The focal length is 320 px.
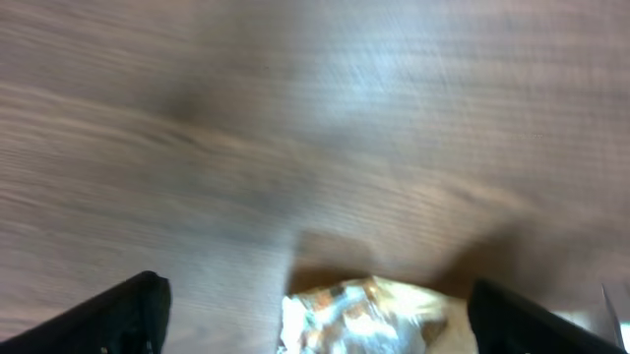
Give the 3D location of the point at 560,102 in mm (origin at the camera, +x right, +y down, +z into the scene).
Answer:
(168, -52, 218)

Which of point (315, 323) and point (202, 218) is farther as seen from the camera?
point (315, 323)

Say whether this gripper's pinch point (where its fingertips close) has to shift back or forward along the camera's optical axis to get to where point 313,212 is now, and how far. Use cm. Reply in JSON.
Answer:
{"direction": "forward", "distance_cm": 13.5}

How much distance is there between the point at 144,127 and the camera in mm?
205

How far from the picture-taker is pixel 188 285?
241 millimetres

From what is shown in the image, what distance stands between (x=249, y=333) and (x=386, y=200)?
0.154 metres

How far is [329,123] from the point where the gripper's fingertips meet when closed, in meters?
0.136

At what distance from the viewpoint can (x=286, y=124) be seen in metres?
0.210

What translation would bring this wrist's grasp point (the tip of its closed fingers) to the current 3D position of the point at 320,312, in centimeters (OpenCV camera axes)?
(0.5, 7.4, 15.9)

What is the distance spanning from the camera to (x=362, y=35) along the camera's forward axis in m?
0.198

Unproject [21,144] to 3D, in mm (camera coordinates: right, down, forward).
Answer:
(-189, -22, 203)

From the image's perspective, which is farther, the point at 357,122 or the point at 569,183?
the point at 569,183

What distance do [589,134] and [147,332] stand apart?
0.288 m

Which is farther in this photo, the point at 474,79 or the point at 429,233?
the point at 429,233

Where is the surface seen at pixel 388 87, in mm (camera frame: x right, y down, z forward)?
(47, -59, 208)

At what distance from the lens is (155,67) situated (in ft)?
0.640

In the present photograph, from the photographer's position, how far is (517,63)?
0.684ft

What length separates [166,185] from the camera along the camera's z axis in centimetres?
21.7

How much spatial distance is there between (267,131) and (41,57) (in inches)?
5.50

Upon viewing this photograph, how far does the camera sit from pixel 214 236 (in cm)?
23.0

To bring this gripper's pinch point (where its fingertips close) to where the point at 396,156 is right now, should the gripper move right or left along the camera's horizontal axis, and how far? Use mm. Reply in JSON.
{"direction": "right", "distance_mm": 57}

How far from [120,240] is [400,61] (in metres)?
0.228

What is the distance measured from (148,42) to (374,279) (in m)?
0.226

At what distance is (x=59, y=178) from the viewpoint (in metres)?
0.211

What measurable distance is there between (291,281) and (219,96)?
0.475ft

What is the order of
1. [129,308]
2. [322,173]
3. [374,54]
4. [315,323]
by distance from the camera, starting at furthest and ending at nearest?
[315,323] > [322,173] > [374,54] > [129,308]

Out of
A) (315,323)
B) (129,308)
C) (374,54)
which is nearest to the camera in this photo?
(129,308)
